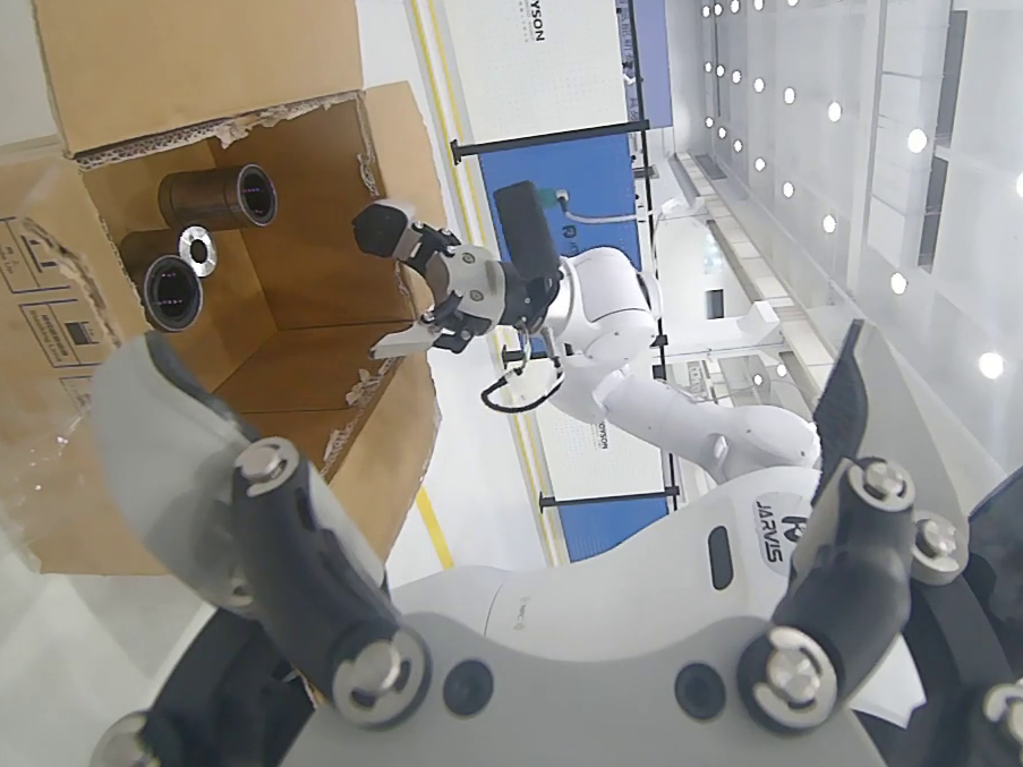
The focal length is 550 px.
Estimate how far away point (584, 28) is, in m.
2.705
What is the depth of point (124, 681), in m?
0.351
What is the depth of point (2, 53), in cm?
30.3
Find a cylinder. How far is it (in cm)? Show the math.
Position in the image: (219, 198)
Opposite edges: (213, 169), (220, 229)
Size in the image = √((220 − 213)² + (229 − 169)²) = 60 px
Real size ≈ 4.8 cm
Distance = focal length × real size / size in the image = 550 × 4.8 / 60 = 44.0 cm
